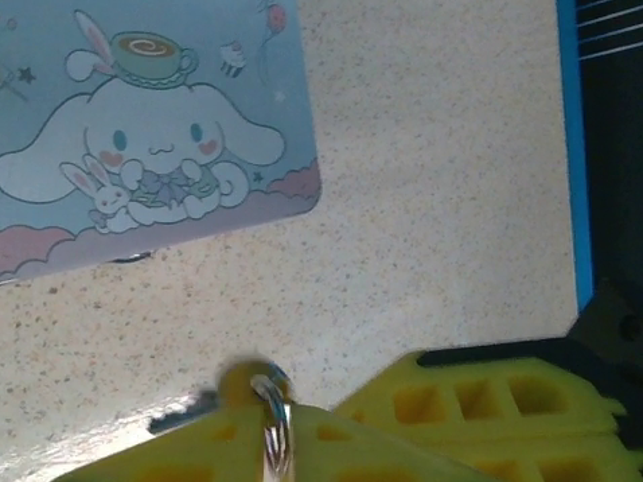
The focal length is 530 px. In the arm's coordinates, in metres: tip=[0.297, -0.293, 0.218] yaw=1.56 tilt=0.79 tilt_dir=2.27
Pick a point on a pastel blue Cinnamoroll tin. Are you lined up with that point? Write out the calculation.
Pastel blue Cinnamoroll tin: pixel (108, 92)
Spot straight below the gripper: (26, 312)
Offset right in the image ≈ 0.014 m
Offset up in the image ≈ 0.093 m
Image right, in the arm's axes = (cos(yaw), sin(yaw)) = (cos(1.56), sin(1.56)) = (0.011, 1.000)
Image up, in the arm's axes = (-sin(yaw), cos(yaw)) = (-1.000, 0.011)
Move = offset right × image right + offset up × image up = 0.014 × (0.011, 1.000) + 0.093 × (-1.000, 0.011) = (-0.093, 0.015) m
Goal = tip + move = (0.297, -0.293) + (-0.093, 0.015) = (0.204, -0.278) m
Distance to move = √((-0.093)² + 0.015²) = 0.094 m
Lined up (within 0.02 m)? 0.094 ≥ 0.02, so no
